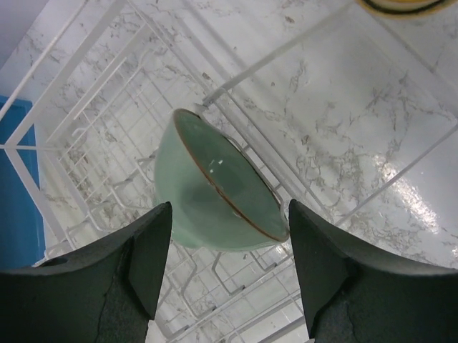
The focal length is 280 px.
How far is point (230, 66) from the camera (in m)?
0.375
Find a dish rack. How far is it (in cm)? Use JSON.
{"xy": [97, 141], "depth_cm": 45.8}
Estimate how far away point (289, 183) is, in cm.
35.4
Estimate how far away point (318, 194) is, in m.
0.342
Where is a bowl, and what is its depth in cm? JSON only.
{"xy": [226, 210], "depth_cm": 15.1}
